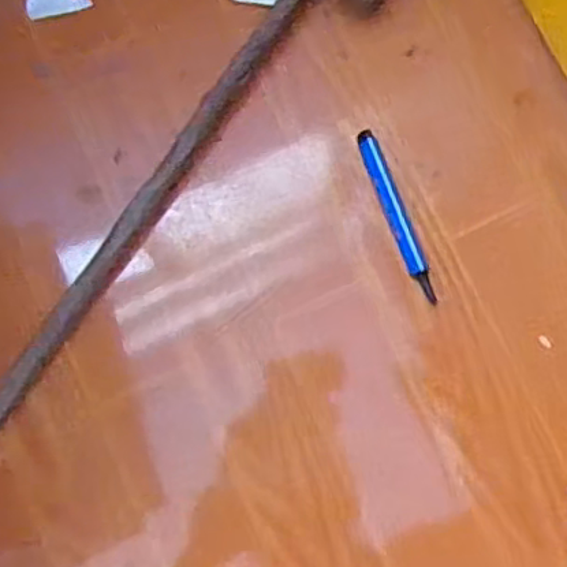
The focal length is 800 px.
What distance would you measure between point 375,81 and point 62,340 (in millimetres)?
256

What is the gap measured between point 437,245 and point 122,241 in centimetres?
19.6

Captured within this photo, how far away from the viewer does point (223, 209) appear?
0.502m

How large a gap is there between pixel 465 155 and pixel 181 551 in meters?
0.304

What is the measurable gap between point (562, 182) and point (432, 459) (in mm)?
189

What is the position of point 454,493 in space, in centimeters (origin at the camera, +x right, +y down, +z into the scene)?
(10.2, 12.6, 48.5)

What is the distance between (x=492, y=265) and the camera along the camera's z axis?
1.637 ft

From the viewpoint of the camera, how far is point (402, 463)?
487 millimetres

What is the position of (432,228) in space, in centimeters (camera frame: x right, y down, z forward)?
(9.3, -3.4, 50.3)

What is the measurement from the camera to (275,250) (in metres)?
0.502

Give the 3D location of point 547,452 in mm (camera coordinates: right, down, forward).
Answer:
(157, 101, 485)

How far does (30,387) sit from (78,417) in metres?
0.034

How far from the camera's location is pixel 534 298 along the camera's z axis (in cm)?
49.6

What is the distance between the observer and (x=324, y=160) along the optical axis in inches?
19.91

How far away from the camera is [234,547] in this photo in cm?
48.7

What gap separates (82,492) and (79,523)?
1.9 centimetres

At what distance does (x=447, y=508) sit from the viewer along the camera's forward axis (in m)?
0.485

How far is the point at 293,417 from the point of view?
0.493 meters
